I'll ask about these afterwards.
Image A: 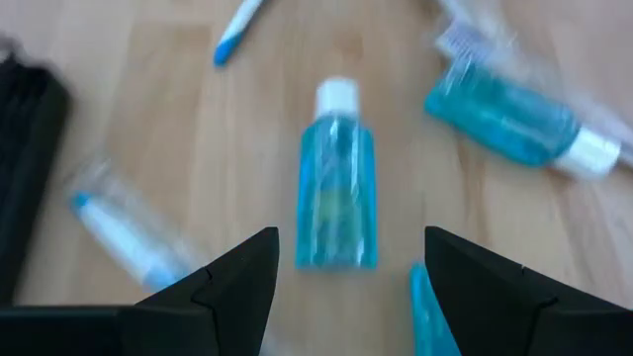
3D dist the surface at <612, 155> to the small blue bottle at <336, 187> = 5.1 inches
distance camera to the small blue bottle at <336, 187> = 5.4 inches
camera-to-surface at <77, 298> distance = 5.5 inches
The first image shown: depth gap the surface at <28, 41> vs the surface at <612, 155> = 1.7 inches
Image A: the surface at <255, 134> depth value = 6.7 inches
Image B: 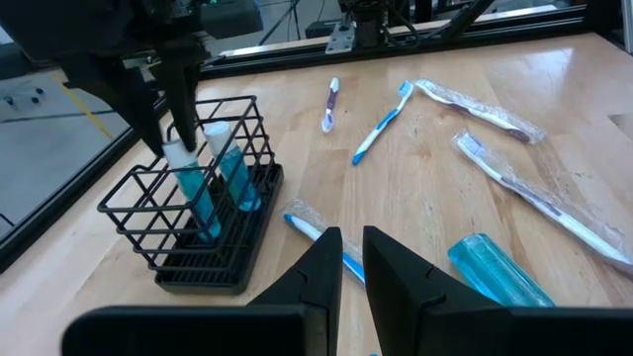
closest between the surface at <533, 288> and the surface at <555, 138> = The surface at <533, 288>
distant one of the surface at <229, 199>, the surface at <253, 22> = The surface at <229, 199>
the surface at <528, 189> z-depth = 11.1 inches
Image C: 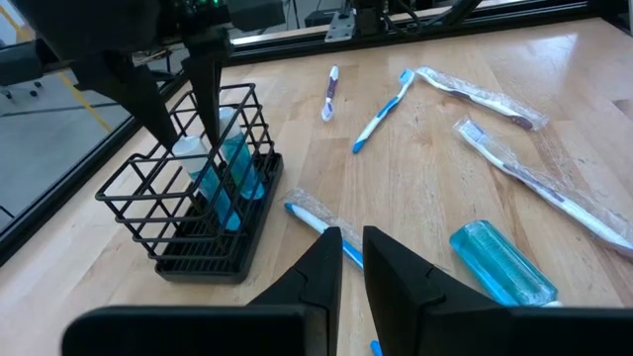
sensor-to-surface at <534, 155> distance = 11.9 inches
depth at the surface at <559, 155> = 11.7 inches
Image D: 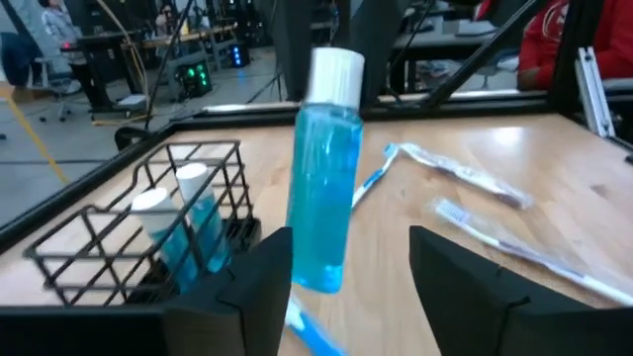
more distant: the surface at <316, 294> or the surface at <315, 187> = The surface at <316, 294>
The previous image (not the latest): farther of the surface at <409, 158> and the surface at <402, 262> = The surface at <409, 158>
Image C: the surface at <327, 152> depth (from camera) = 14.6 inches
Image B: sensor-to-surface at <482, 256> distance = 8.8 inches
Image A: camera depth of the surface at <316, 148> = 5.8 inches
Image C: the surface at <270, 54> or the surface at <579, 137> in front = The surface at <579, 137>
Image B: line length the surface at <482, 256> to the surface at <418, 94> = 11.7 inches
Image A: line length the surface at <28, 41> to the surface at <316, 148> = 7.5 inches
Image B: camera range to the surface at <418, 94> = 18.1 inches
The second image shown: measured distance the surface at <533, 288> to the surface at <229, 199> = 8.9 inches
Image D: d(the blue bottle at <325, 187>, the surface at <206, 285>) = 2.5 inches
